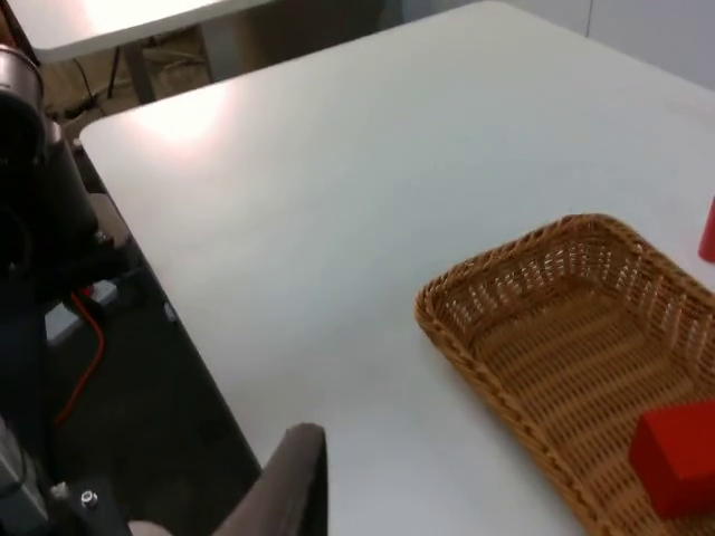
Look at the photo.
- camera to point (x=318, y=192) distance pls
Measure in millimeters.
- Around 746 mm.
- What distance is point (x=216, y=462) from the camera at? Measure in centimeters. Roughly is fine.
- I'd estimate 139 cm.
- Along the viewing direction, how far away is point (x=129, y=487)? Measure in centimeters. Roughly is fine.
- Looks like 136 cm.
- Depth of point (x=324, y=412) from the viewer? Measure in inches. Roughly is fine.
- 20 in.
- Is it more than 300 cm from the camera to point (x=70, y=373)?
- No
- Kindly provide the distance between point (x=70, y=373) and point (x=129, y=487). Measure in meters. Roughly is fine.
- 0.39 m or so.
